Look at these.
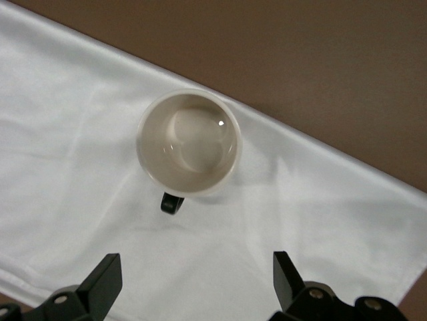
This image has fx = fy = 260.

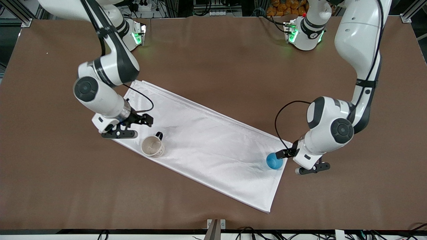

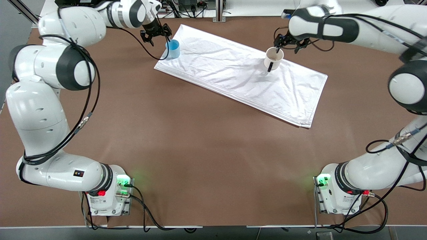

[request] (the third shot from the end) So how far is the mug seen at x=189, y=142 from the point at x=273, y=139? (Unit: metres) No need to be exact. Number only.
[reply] 0.10
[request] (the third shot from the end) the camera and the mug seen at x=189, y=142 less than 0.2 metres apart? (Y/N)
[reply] N.
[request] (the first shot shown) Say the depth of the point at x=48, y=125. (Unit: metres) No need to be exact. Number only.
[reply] 0.33
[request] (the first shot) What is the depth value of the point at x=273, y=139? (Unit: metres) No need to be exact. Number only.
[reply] 0.31
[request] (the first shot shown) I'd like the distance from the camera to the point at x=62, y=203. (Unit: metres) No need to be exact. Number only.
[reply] 0.34
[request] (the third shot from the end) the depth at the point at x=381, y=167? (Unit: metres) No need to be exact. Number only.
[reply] 0.30
